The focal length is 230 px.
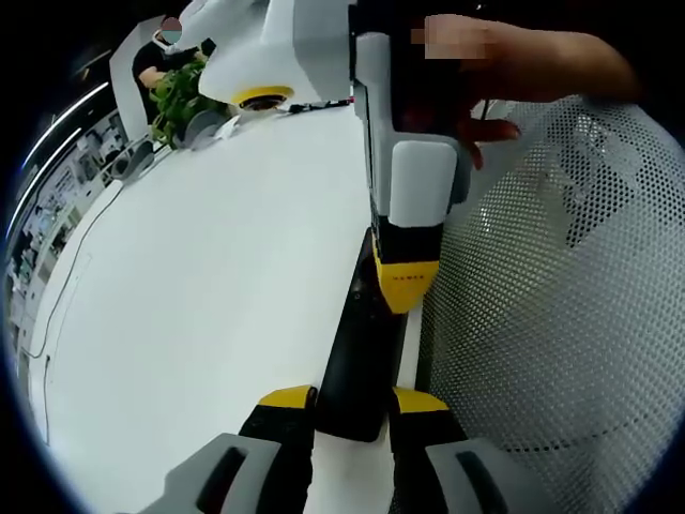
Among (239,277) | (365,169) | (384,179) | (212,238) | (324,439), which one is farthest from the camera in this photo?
(365,169)

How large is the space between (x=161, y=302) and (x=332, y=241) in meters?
0.173

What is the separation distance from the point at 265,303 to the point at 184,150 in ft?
1.812

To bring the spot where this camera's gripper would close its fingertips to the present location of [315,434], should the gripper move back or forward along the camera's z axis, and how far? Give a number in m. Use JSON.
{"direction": "back", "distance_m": 0.021}

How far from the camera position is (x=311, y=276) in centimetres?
16.5

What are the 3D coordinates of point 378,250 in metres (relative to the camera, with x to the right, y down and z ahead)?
(0.011, -0.010, 0.097)

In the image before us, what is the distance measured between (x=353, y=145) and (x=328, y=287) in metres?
0.244

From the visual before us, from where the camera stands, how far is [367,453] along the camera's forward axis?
96 millimetres

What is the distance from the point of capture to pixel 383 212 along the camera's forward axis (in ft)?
0.242

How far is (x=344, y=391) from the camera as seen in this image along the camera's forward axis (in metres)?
0.108

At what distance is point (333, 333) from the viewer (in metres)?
0.140

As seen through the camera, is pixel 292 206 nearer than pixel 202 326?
No

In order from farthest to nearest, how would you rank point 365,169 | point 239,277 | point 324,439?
point 365,169, point 239,277, point 324,439

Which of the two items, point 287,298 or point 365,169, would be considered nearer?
point 287,298

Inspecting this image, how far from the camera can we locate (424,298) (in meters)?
0.154

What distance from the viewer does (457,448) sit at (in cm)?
4.6

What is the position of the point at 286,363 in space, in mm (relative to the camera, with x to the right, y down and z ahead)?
(-42, 56, 129)

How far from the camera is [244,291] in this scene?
0.521 feet

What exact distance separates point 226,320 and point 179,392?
71 mm

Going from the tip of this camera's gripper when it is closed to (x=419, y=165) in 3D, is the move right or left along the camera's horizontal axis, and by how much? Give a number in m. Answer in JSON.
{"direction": "right", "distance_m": 0.022}

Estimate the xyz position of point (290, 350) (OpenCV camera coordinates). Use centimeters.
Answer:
(-4.0, 4.9, 13.4)

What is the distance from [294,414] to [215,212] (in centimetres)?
23.6

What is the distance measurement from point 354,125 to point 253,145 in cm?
19.0

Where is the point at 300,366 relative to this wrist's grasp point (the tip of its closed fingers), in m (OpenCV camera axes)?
(-0.030, 0.007, 0.004)

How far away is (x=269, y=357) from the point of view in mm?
131

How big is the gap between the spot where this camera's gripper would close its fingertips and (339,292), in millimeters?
50

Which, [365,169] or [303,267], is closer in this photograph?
[303,267]
